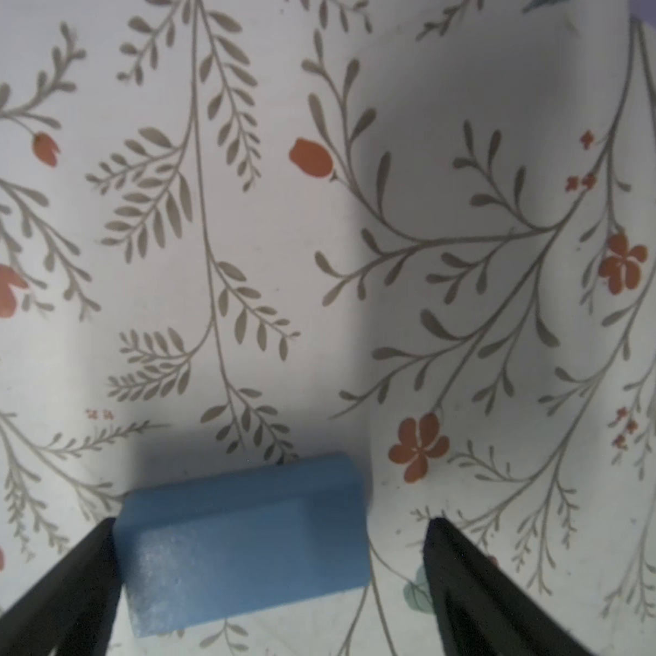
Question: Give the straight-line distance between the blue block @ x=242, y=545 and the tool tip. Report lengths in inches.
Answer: 0.4

